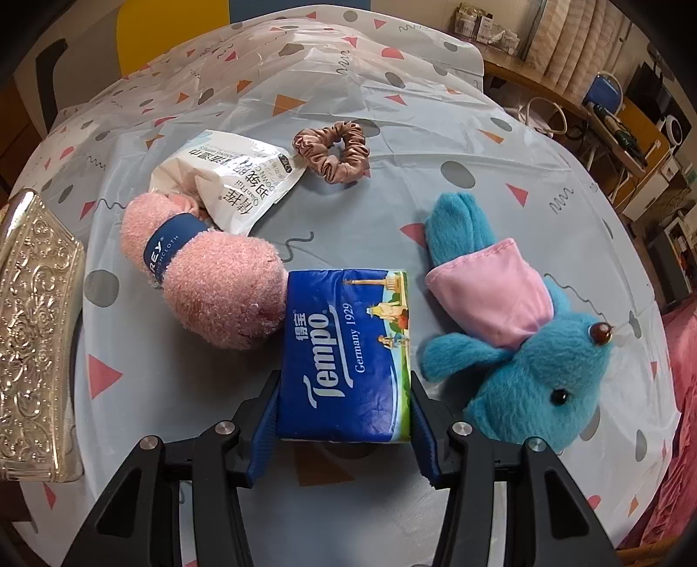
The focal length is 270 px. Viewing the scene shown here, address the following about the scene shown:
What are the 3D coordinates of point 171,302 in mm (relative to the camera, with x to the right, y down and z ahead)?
(-78, -1, 105)

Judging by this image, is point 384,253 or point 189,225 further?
point 384,253

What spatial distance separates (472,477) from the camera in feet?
0.175

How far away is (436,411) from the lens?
8.5 cm

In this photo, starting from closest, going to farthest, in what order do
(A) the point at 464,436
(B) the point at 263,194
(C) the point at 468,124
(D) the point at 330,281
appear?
1. (A) the point at 464,436
2. (D) the point at 330,281
3. (B) the point at 263,194
4. (C) the point at 468,124

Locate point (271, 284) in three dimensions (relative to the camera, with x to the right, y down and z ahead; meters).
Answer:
(-0.029, -0.008, 0.107)

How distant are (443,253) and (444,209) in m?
0.026

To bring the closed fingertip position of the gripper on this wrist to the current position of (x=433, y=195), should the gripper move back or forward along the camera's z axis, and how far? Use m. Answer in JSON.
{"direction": "forward", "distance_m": 0.044}

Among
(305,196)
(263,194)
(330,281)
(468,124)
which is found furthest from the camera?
(468,124)

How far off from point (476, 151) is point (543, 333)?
0.668 feet

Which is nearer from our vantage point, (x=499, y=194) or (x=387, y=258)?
(x=387, y=258)

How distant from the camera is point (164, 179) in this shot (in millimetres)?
133

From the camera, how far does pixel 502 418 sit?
83 millimetres

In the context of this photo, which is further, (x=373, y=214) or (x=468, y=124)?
(x=468, y=124)

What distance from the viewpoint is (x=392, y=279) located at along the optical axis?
0.109 metres

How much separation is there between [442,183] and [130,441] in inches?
10.62

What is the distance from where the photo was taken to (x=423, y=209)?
0.167 m

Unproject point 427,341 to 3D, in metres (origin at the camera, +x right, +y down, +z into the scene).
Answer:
(0.044, 0.019, 0.133)

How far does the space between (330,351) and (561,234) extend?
0.222 m

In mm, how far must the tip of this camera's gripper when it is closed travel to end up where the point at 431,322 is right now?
54

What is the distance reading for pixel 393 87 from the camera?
23.8cm

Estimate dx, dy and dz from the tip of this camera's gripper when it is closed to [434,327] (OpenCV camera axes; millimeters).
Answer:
(47, -24, 6)

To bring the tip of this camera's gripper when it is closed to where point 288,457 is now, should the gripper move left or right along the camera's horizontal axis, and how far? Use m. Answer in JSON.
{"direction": "left", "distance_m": 0.026}

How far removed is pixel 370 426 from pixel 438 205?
122 mm

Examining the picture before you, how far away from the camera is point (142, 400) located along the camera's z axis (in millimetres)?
111

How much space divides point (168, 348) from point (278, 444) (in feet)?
0.261

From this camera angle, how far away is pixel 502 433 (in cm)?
8.3
